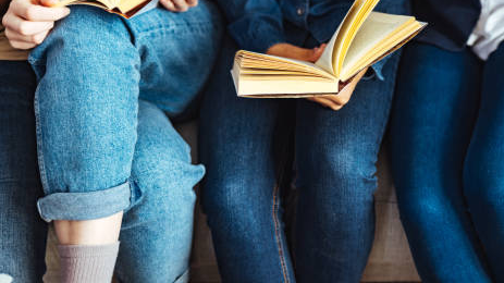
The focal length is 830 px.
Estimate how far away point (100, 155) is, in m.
1.130
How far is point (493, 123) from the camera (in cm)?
127.5
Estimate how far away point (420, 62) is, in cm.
140.2
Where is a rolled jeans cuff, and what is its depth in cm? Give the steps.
Position in the image: (86, 204)
Edge pixels: (38, 210), (137, 191)
Span in the image = √((137 − 38)² + (210 − 191)²) = 101 px
Real span ≈ 13.6 cm
Depth = focal length × real span / span in the image = 830 × 13.6 / 101 = 111.8 cm
